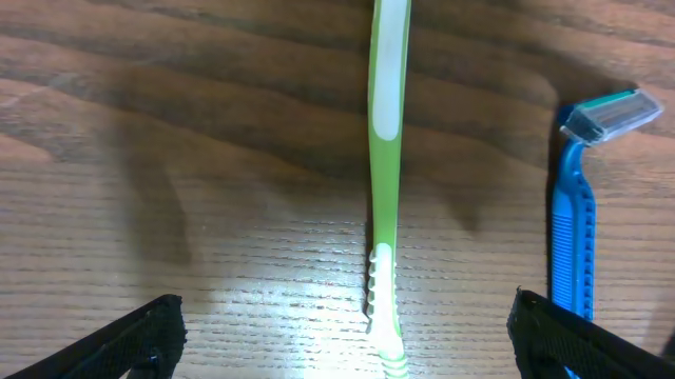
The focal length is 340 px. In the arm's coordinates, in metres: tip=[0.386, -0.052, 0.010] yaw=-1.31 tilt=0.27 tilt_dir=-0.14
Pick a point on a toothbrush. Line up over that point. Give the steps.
Toothbrush: at (387, 46)
Spot straight below the gripper: (330, 278)
Offset right in the image ≈ 0.015 m
Offset up in the image ≈ 0.073 m
Image right, in the arm's axes = (cos(yaw), sin(yaw)) = (cos(-1.31), sin(-1.31)) = (0.258, -0.966)
Image up, in the arm's axes = (-sin(yaw), cos(yaw)) = (0.966, 0.258)
Move = offset right · image right + offset up · image up = 0.015 · (0.258, -0.966) + 0.073 · (0.966, 0.258) = (0.074, 0.004) m
New position = tip + move = (0.386, -0.052) + (0.074, 0.004) = (0.460, -0.048) m
Length of the move = √(0.074² + 0.004²) = 0.074 m
Lined up before the move (within 0.02 m)? 0.074 ≥ 0.02, so no
